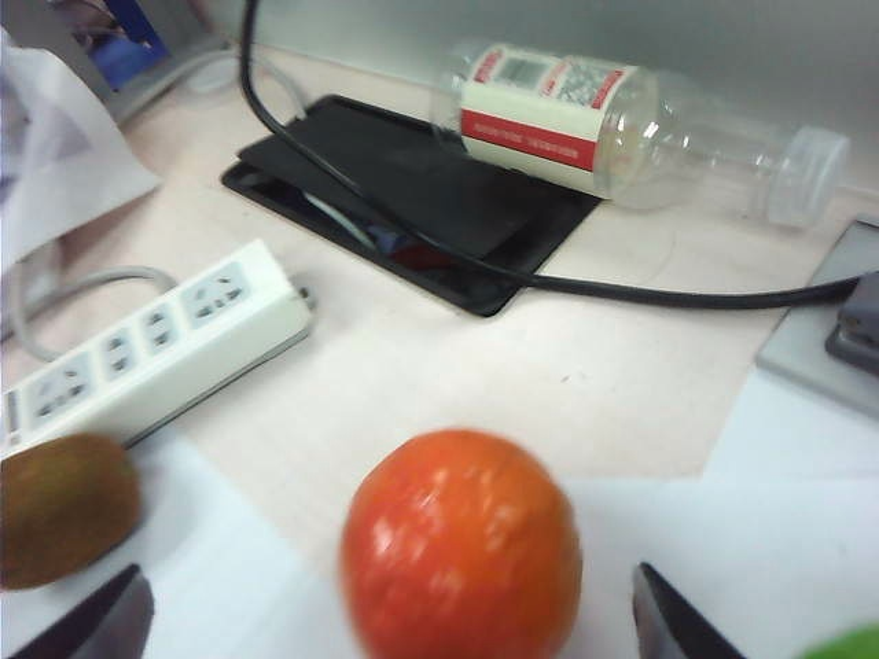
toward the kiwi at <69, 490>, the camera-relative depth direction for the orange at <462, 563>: farther
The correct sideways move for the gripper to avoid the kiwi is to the right.
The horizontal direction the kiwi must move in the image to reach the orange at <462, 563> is right.
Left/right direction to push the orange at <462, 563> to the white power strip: left.
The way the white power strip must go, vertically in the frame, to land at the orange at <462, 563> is down.
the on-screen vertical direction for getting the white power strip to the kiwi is down
